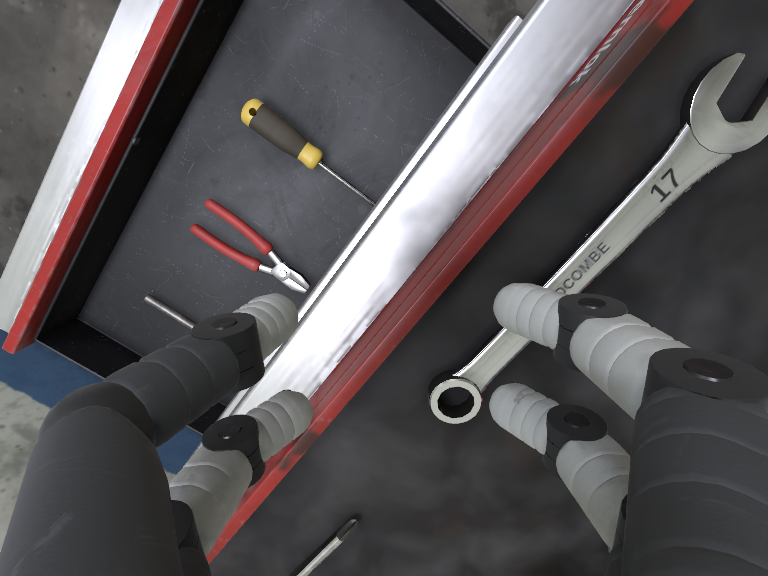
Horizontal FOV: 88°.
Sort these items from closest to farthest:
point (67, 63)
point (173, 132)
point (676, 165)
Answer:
point (676, 165) → point (173, 132) → point (67, 63)

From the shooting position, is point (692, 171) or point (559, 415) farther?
point (692, 171)

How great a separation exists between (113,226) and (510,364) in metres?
0.527

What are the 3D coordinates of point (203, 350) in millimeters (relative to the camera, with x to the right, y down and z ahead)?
(-42, 15, 92)

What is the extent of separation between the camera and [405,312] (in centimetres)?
19.1

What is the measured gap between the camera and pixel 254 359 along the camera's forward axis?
10.4 centimetres

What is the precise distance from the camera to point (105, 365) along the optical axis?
21.76 inches

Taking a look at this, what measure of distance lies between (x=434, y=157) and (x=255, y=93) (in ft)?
1.202

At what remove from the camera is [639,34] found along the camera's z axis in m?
0.151

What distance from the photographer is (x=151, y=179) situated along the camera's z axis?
514mm

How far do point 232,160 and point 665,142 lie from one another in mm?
469

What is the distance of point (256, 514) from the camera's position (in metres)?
0.250

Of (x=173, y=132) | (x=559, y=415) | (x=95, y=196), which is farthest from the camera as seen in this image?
(x=173, y=132)

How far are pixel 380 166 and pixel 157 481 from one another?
1.576ft

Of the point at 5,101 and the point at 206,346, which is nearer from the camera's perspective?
the point at 206,346

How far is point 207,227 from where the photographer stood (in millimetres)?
534

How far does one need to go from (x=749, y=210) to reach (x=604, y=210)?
6.5 cm

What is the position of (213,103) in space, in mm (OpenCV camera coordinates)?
(-208, -225, 482)

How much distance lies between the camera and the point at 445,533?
25.2cm

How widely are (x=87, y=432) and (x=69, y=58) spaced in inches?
54.14

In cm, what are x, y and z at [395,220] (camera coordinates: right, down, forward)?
(0.6, -3.7, 21.8)

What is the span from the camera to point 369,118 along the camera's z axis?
48.4 centimetres

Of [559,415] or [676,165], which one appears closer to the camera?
[559,415]
